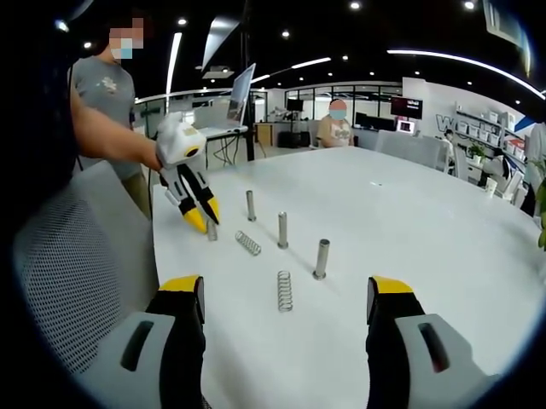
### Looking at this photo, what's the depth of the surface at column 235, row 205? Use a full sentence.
The distance from the camera to the surface at column 235, row 205 is 39.6 centimeters.

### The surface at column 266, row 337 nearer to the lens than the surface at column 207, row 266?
yes

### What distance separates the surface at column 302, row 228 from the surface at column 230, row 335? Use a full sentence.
The surface at column 302, row 228 and the surface at column 230, row 335 are 21.3 centimeters apart.

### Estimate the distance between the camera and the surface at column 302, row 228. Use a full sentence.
The distance from the camera to the surface at column 302, row 228 is 31.4 centimeters.

